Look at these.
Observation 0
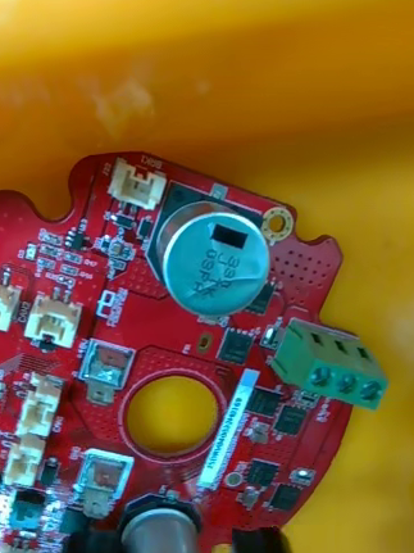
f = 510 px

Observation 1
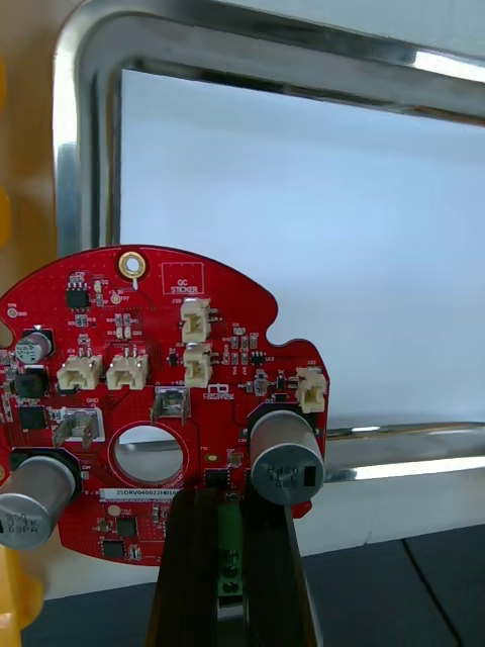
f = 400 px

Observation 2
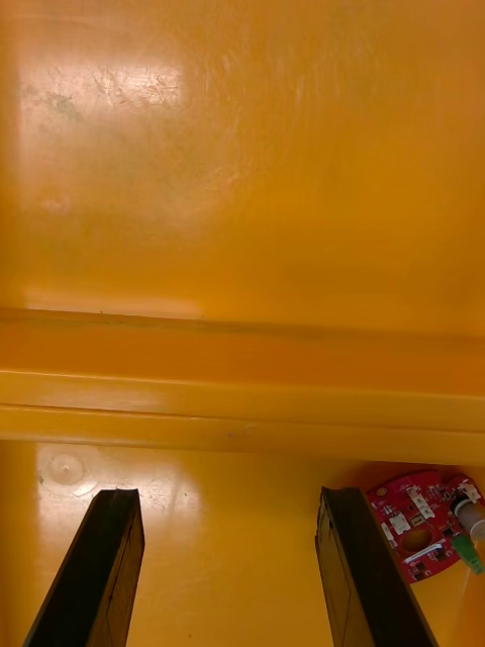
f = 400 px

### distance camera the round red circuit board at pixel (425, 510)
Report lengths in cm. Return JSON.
{"estimate_cm": 21.6}

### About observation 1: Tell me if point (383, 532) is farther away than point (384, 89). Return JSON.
{"estimate": true}

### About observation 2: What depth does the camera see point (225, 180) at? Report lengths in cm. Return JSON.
{"estimate_cm": 19.2}

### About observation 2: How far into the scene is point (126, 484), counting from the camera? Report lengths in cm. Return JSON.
{"estimate_cm": 23.5}

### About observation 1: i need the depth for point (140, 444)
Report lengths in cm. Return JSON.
{"estimate_cm": 24.5}

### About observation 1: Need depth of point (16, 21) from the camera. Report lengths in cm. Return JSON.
{"estimate_cm": 18.5}

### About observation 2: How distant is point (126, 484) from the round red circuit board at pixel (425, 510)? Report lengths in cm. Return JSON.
{"estimate_cm": 17.0}

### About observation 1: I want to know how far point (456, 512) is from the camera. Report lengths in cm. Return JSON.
{"estimate_cm": 34.6}

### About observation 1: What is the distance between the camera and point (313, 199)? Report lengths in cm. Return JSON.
{"estimate_cm": 24.0}

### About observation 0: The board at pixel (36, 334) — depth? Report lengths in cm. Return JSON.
{"estimate_cm": 8.2}

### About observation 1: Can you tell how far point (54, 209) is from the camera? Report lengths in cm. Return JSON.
{"estimate_cm": 18.6}

